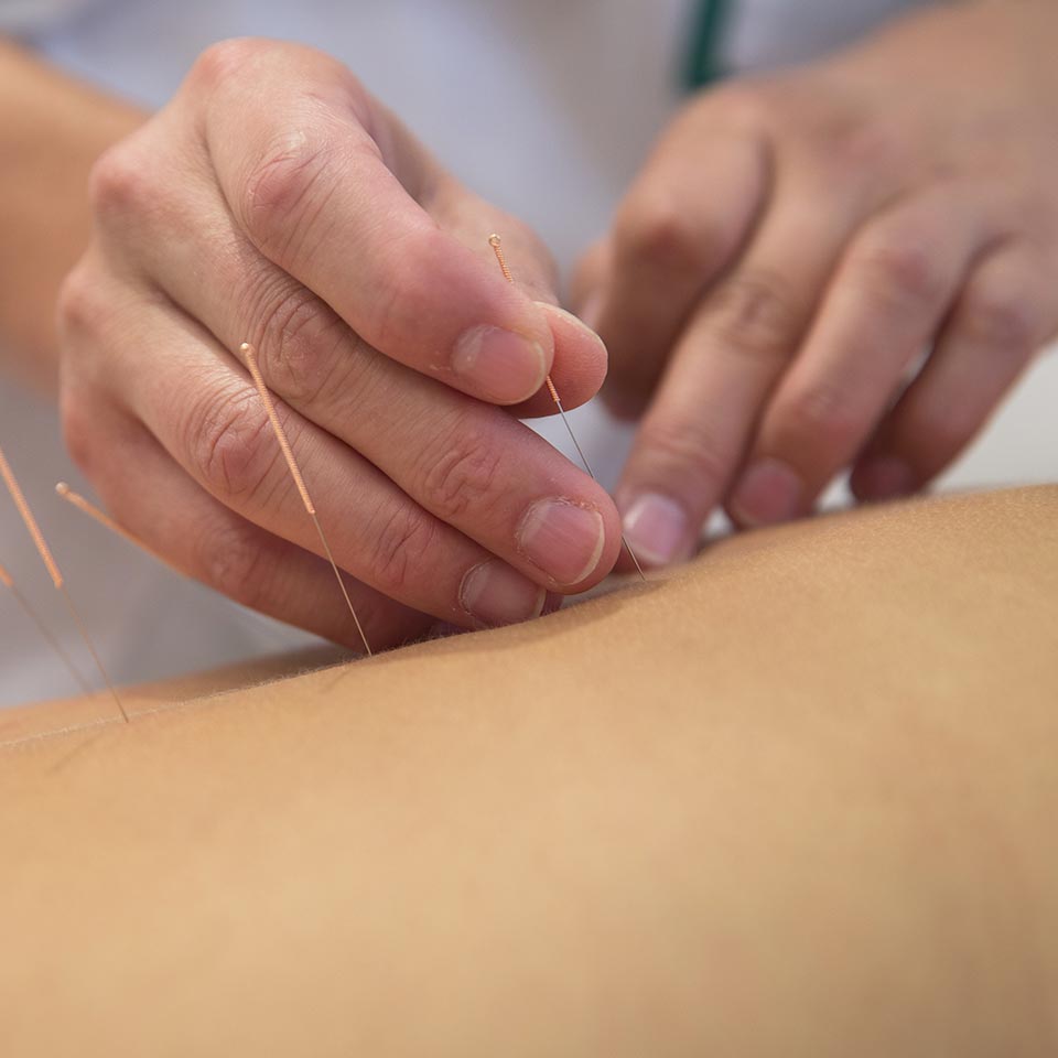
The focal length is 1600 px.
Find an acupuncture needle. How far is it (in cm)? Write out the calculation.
Pixel: (558, 403)
Edge pixels: (492, 235), (640, 579)
Span in the image = √((640 − 492)² + (579 − 235)²) = 374 px
Real span ≈ 5.4 cm
Distance from the camera = focal length × real span ÷ span in the image = 1600 × 5.4 ÷ 374 = 23.1 cm
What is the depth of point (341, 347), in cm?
23.2
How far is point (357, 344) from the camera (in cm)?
23.2
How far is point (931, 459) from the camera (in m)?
0.328
